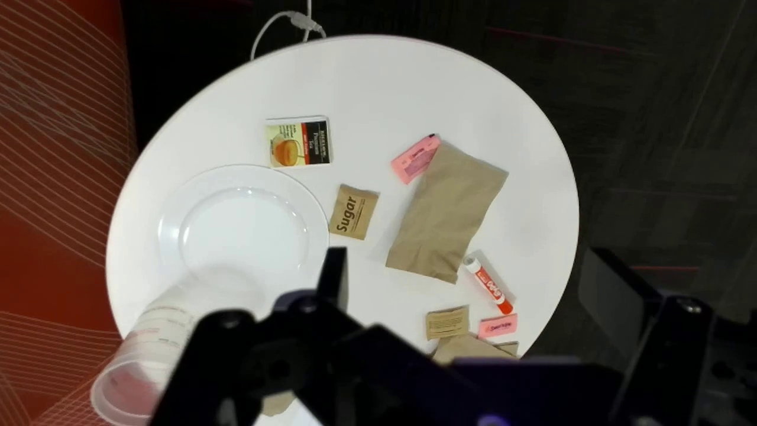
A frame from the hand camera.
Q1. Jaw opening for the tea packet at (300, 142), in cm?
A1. Approximately 6.1 cm.

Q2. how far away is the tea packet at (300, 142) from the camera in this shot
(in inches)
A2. Approximately 18.4 in.

